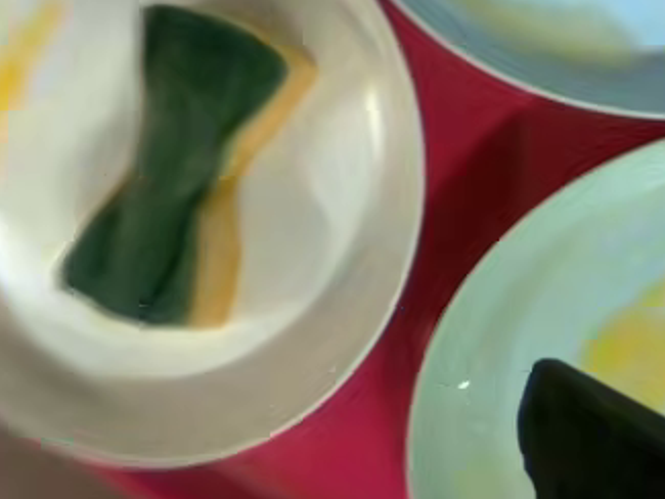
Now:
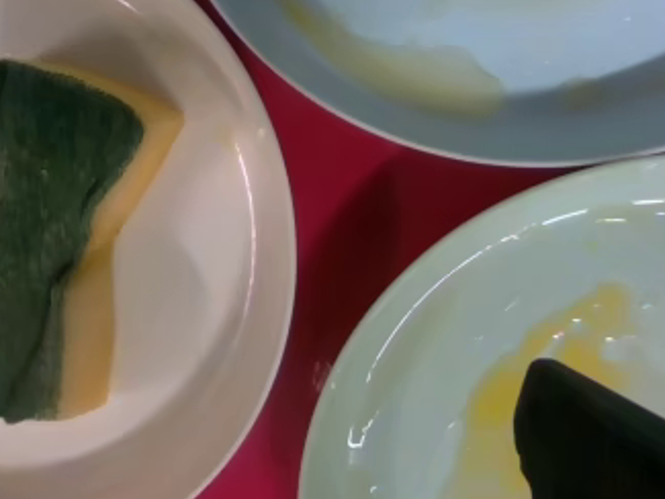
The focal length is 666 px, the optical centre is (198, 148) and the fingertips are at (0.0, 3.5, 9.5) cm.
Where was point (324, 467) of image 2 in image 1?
[433, 398]
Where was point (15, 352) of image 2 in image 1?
[156, 264]
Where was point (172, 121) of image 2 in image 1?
[311, 66]
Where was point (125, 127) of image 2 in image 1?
[271, 69]
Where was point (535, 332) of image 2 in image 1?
[654, 286]
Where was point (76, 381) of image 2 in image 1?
[206, 297]
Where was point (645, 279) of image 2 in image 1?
out of view
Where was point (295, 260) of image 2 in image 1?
[422, 198]
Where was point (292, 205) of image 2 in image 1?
[423, 147]
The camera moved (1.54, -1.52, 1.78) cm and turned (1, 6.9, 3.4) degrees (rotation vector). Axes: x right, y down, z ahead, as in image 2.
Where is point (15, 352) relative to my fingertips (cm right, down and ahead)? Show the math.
In image 1: (156, 264)
Lens distortion: small
Corrected for the turn = (156, 264) rotated by (-1, -6.9, -3.4) degrees = (82, 283)
Parallax in y = 283 - 352 = -69 px
Pixels from centre = 283 - 148 = 135 px
Depth = (focal length · move down - pixels from centre · move ahead) / parallax = (666 · (-1.52) - 135 · 1.78) / (-69) = (-1012.32 - 240.3) / (-69) = -1252.62 / (-69) = 18.2 cm
Right of the camera = (x - centre x) · depth / focal length = (15 - 198) · 18.2 / 666 = -5.0 cm
Down from the camera = (y - centre y) · depth / focal length = (352 - 148) · 18.2 / 666 = 5.6 cm
Offset = (right, down, depth) - fingertips = (-5.0, 5.6, 18.2) - (0.0, 3.5, 9.5) = (-5.0, 2.1, 8.7) cm
Between the fingers? no
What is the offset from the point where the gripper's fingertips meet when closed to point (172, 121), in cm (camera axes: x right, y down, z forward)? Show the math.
In image 1: (311, 66)
Lens distortion: small
Corrected for the turn = (311, 66) rotated by (-1, -6.9, -3.4) degrees = (225, 75)
Parallax in x = 225 - 172 = 53 px
Pixels from centre = 225 - 198 = 27 px
Depth = (focal length · move right - pixels from centre · move ahead) / parallax = (666 · 1.54 - 27 · 1.78) / 53 = (1025.64 - 48.06) / 53 = 977.58 / 53 = 18.4 cm
Right of the camera = (x - centre x) · depth / focal length = (172 - 198) · 18.4 / 666 = -0.7 cm
Down from the camera = (y - centre y) · depth / focal length = (121 - 148) · 18.4 / 666 = -0.7 cm
Offset = (right, down, depth) - fingertips = (-0.7, -0.7, 18.4) - (0.0, 3.5, 9.5) = (-0.7, -4.2, 8.9) cm
Between the fingers? no
